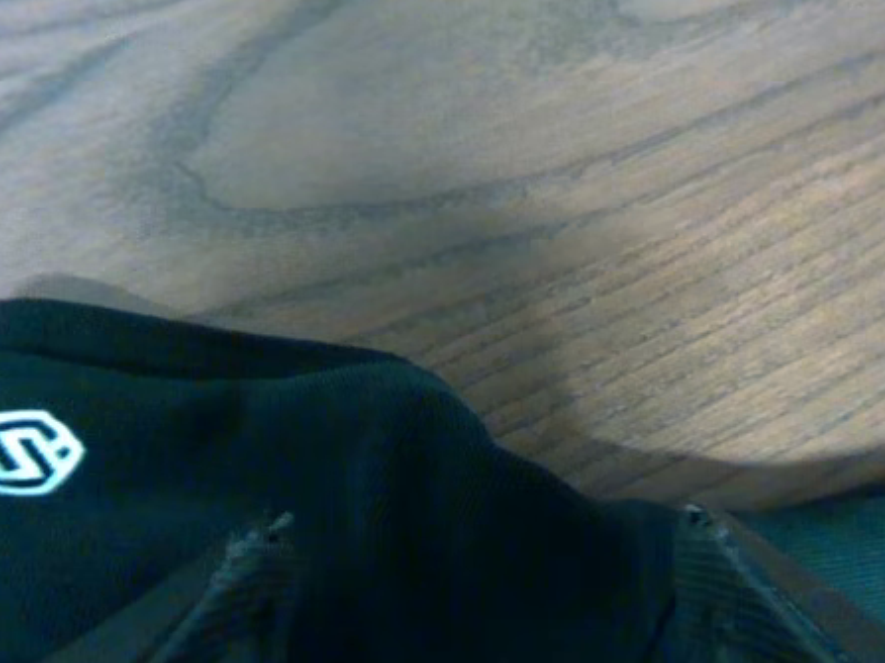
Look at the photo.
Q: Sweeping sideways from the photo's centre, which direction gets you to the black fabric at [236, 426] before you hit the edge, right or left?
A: Left
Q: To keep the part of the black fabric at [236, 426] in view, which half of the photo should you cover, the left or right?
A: Right
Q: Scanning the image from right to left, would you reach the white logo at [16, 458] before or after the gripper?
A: After
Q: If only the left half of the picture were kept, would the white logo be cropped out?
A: No
